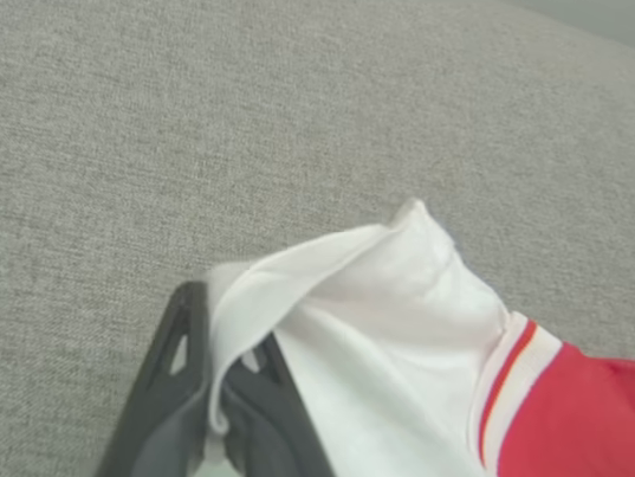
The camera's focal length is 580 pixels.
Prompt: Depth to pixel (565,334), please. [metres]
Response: approximately 0.212 m

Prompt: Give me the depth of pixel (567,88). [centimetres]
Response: approximately 33.1 cm

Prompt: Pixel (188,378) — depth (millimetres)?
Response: approximately 78 mm

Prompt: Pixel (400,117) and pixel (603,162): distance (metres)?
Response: approximately 0.105 m

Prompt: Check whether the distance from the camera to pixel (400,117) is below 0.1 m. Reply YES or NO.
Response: NO

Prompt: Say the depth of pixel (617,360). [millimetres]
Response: approximately 208 mm

